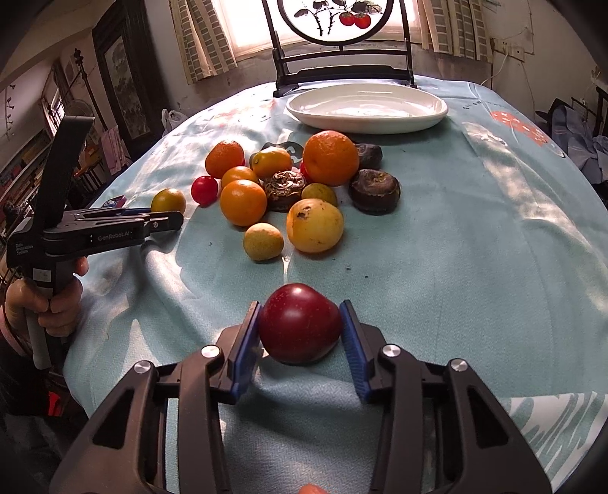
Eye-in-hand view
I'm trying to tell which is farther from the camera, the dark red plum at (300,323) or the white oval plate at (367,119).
The white oval plate is more distant.
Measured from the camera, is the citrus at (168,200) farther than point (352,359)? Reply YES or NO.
YES
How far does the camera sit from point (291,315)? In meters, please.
Around 0.096 m.
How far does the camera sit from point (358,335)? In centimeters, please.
That's 8.8 cm.
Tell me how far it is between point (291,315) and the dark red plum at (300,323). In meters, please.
It comes to 0.005 m.
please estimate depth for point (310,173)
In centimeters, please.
I'd estimate 18.0 cm.
